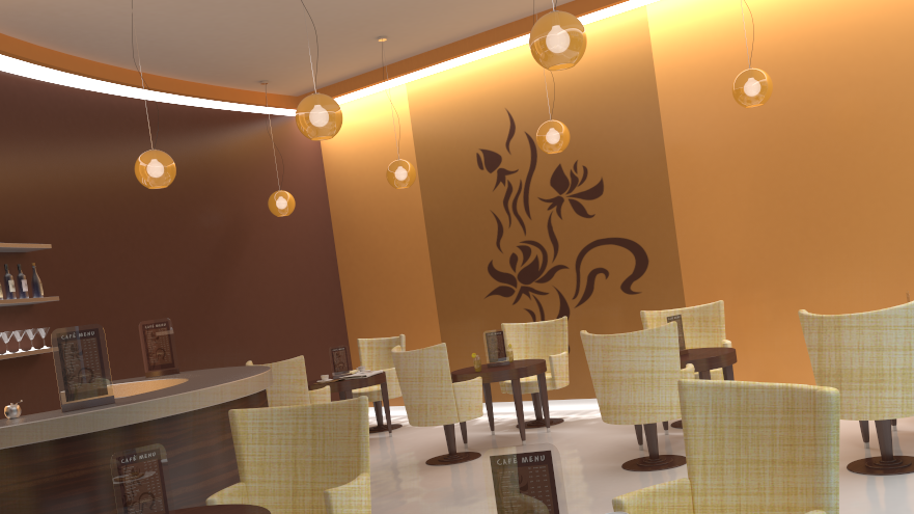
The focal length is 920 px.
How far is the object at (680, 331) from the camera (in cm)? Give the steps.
Edge pixels: (670, 315), (685, 351)
Real span ≈ 30.4 cm
Span in the image = √((685 - 670)² + (351 - 315)²) = 39 px
Distance = focal length · real span / span in the image = 920 · 30.4 / 39 = 717.1 cm
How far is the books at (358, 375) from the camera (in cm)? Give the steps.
Edge pixels: (343, 375), (382, 373)
Real span ≈ 40.2 cm
Span in the image = √((382 - 343)² + (375 - 373)²) = 39 px
Distance = focal length · real span / span in the image = 920 · 40.2 / 39 = 948.3 cm
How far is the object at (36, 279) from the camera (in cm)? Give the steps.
Edge pixels: (34, 263), (37, 298)
Real span ≈ 29.1 cm
Span in the image = √((37 - 34)² + (298 - 263)²) = 35 px
Distance = focal length · real span / span in the image = 920 · 29.1 / 35 = 764.9 cm
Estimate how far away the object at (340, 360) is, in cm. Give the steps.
Edge pixels: (341, 345), (341, 377)
Real span ≈ 32.5 cm
Span in the image = 377 - 345 = 32 px
Distance = focal length · real span / span in the image = 920 · 32.5 / 32 = 934.4 cm
